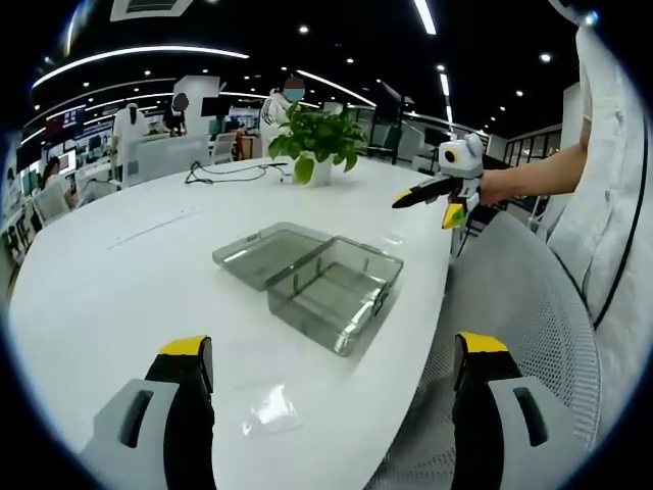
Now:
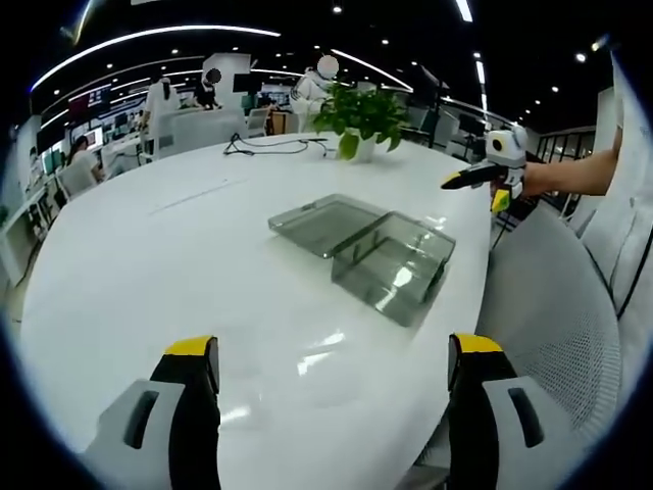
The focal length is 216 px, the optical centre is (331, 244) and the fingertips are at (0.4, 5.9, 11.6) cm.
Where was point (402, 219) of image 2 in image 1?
[348, 244]
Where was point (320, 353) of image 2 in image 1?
[261, 386]
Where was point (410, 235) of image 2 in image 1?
[357, 259]
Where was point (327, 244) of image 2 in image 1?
[265, 275]
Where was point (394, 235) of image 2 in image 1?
[341, 260]
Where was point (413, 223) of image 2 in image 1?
[359, 246]
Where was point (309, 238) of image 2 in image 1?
[248, 270]
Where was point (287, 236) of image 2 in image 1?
[228, 269]
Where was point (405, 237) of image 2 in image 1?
[352, 261]
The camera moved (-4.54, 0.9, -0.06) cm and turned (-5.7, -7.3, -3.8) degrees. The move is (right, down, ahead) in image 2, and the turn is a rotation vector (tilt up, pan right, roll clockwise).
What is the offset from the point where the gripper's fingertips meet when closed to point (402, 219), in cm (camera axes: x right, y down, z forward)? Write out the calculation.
In image 1: (348, 244)
Lens distortion: too large to triangulate
Depth by eye ≈ 33.0 cm
Right of the camera ≈ 11.4 cm
Down from the camera ≈ -3.9 cm
From the fingertips = (right, down, depth) - fingertips = (11.4, -3.9, 33.0) - (0.4, 5.9, 11.6) = (11.0, -9.8, 21.4) cm
Between the fingers? no
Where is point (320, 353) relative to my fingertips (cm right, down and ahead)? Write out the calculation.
In image 1: (261, 386)
Lens distortion: too large to triangulate
Depth by eye ≈ 18.4 cm
Right of the camera ≈ -1.0 cm
Down from the camera ≈ 10.3 cm
From the fingertips = (right, down, depth) - fingertips = (-1.0, 10.3, 18.4) - (0.4, 5.9, 11.6) = (-1.4, 4.4, 6.8) cm
Between the fingers? no
